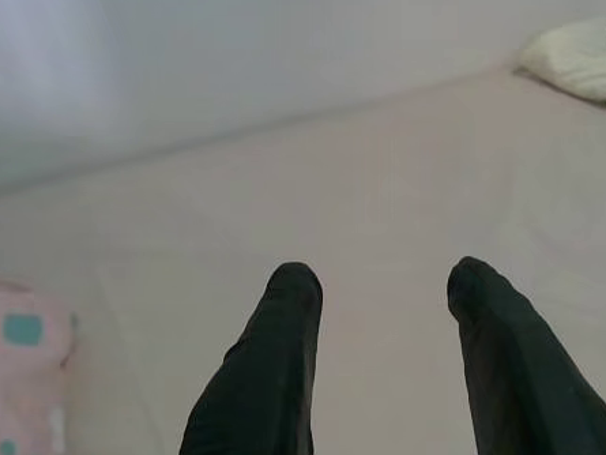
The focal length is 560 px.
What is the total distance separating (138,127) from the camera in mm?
868

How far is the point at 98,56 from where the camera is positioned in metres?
0.792

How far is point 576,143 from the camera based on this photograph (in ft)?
2.834

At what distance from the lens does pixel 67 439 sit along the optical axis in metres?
0.537

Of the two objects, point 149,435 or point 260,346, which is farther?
point 149,435

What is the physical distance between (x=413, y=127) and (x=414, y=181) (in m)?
0.159

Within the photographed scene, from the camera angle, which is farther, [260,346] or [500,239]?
[500,239]

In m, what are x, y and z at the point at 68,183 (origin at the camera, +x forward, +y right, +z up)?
(0.856, -0.350, 0.067)

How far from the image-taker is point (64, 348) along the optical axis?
574mm

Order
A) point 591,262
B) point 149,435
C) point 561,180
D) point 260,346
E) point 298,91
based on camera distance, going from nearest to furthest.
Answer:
point 260,346
point 149,435
point 591,262
point 561,180
point 298,91

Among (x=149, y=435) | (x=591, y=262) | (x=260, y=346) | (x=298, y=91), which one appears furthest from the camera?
(x=298, y=91)

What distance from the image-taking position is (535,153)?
0.848m

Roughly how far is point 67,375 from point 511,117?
0.775 metres

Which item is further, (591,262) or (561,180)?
(561,180)

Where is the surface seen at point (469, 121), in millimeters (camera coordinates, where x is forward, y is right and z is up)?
(933, 286, 182)

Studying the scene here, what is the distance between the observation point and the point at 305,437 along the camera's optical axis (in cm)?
8.0

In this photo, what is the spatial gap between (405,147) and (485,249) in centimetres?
25.6

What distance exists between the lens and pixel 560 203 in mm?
751

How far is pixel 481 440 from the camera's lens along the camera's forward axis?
0.080 meters

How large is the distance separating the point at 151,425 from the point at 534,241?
0.491m

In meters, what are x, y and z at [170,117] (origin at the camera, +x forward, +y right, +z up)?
(0.877, -0.206, 0.172)

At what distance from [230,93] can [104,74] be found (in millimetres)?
189
